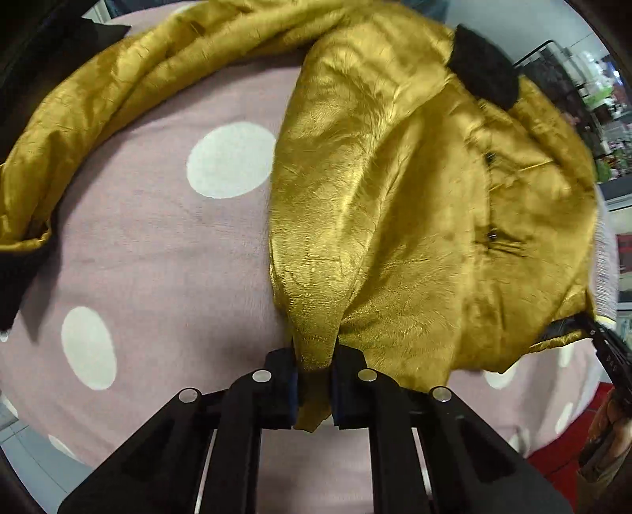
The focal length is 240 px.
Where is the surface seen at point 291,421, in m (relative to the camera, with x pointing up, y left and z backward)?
(-0.049, 0.008, -0.066)

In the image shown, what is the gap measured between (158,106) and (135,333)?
0.197 metres

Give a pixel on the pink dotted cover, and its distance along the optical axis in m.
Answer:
(157, 253), 0.147 m

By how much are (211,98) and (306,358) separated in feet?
0.714

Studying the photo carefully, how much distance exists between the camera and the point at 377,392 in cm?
6.9

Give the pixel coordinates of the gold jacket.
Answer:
[415,206]

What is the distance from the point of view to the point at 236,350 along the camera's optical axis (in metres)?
0.151

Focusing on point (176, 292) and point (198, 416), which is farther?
point (176, 292)

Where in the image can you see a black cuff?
(15, 276)

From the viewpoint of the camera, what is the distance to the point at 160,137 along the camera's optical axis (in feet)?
0.498

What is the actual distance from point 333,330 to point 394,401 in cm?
4.3

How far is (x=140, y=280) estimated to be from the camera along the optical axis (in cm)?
14.2

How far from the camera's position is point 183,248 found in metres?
0.151

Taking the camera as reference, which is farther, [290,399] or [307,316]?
[307,316]

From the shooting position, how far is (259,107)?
17.1cm

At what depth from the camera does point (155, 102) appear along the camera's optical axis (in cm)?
14.3

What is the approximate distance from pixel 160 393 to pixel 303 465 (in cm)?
12.2

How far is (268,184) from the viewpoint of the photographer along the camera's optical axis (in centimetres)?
16.7

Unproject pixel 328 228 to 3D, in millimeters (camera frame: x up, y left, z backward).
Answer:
(18, -6, -112)
